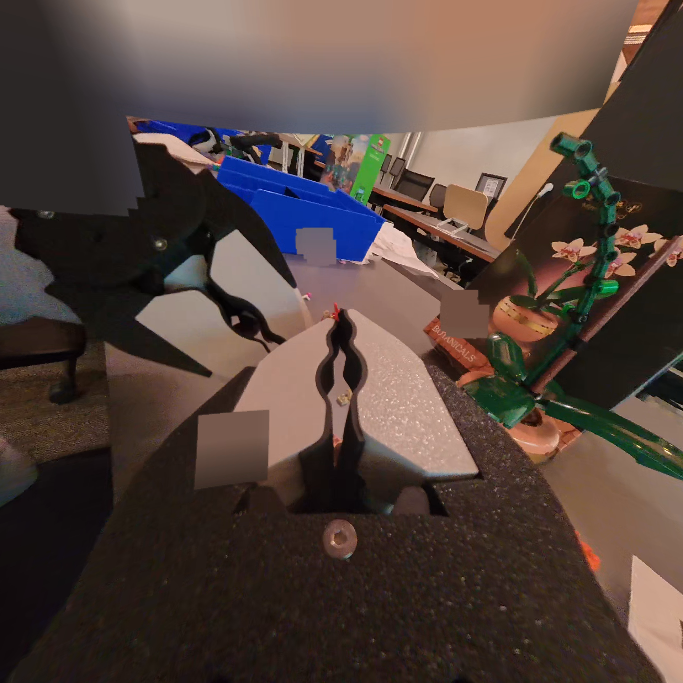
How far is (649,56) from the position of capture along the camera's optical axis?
354mm

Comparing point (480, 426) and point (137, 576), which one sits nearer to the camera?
point (137, 576)

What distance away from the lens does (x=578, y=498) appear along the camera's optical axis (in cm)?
26.7

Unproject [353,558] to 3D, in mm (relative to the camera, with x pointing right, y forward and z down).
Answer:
(2, 47, 36)

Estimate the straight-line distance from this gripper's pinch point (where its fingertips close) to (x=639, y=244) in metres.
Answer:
0.332

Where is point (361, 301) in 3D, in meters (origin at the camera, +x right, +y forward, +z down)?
(0.035, 0.484, -0.068)

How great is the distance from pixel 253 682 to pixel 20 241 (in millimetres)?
166

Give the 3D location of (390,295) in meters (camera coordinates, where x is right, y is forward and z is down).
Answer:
(0.094, 0.550, -0.088)

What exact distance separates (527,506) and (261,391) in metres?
0.069

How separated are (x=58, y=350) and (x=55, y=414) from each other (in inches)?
33.09

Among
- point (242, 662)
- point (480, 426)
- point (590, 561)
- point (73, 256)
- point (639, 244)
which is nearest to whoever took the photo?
point (242, 662)

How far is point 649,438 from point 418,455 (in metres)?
0.205

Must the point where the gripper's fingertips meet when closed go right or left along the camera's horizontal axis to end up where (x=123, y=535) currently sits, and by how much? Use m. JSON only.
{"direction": "left", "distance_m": 0.039}

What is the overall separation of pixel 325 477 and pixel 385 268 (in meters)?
0.582

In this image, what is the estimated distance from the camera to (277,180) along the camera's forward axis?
0.637 m

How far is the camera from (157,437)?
7.40 inches

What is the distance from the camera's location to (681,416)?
2375 millimetres

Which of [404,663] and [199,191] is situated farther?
[199,191]

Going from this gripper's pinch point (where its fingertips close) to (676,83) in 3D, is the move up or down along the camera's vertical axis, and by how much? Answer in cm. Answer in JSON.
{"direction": "up", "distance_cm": 28.9}

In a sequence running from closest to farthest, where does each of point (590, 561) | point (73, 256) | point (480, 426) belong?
point (480, 426)
point (73, 256)
point (590, 561)

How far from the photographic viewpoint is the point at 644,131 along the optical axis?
1.131 feet

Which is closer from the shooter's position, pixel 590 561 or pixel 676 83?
pixel 590 561

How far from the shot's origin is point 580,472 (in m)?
0.300

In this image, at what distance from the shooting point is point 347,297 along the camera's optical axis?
47.4 centimetres

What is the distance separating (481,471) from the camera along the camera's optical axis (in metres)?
0.064

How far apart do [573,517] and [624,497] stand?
99 millimetres

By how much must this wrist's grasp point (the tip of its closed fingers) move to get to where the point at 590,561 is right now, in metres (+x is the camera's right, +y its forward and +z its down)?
(0.180, 0.062, 0.168)
